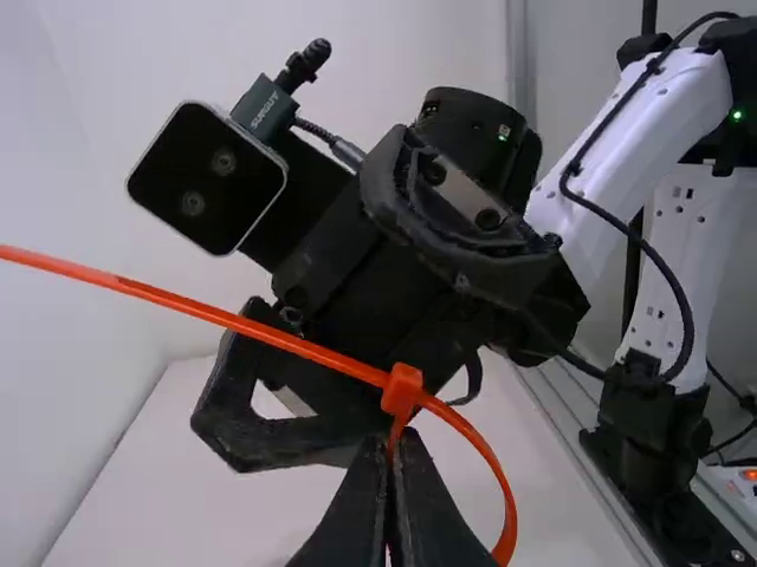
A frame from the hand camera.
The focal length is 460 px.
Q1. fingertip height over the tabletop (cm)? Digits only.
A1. 39

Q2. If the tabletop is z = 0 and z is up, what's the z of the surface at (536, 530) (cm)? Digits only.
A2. 0

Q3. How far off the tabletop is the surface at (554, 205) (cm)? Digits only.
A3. 38

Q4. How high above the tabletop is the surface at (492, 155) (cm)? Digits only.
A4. 43

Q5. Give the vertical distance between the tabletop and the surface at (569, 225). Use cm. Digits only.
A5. 38

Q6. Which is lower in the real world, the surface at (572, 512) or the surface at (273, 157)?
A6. surface at (572, 512)

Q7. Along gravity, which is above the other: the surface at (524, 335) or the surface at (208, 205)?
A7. surface at (208, 205)

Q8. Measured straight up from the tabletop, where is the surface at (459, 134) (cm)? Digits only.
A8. 44

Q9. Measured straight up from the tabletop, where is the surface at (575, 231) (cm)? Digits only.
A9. 37

